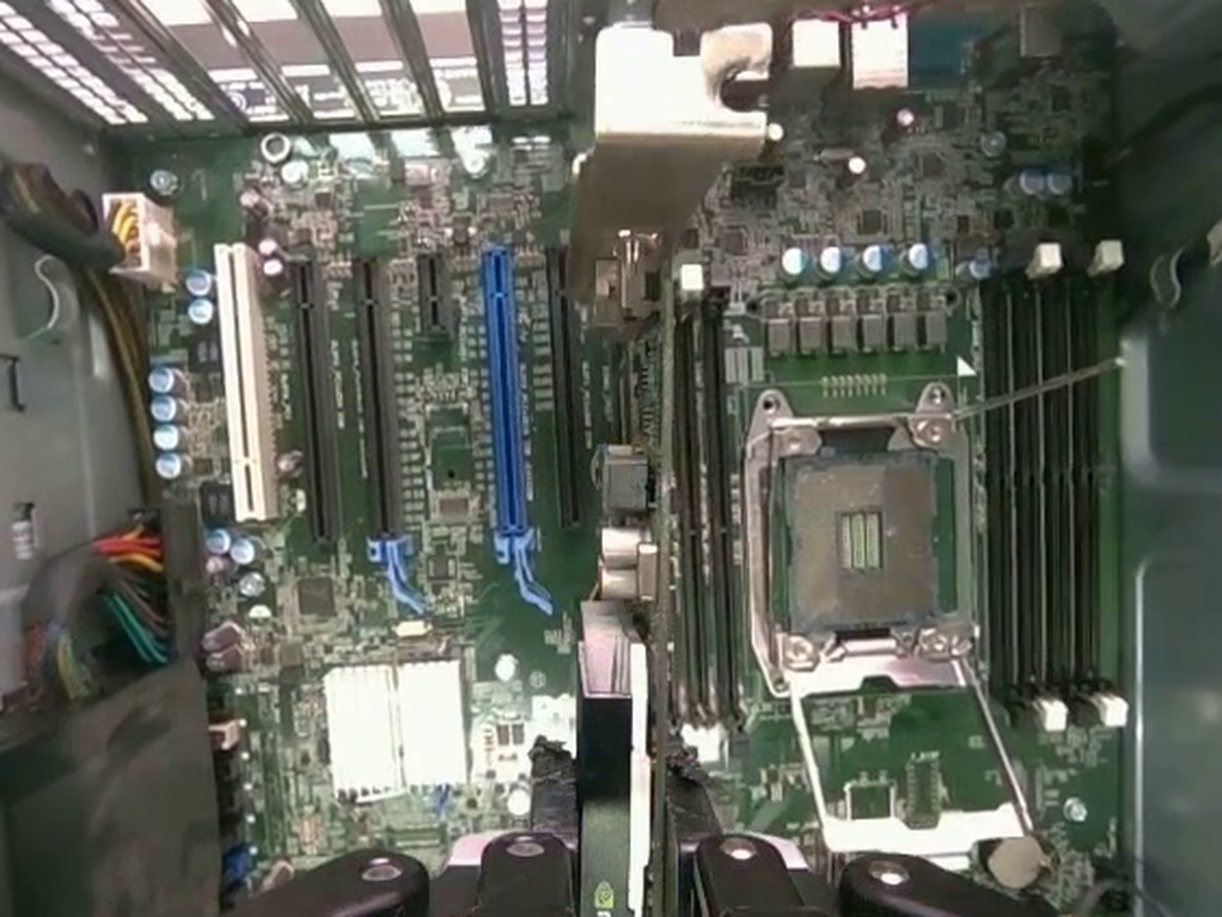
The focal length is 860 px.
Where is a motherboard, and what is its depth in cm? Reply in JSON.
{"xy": [408, 436], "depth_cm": 28.0}
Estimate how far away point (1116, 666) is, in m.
0.29
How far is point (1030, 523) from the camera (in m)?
0.28
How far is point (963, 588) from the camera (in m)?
0.29
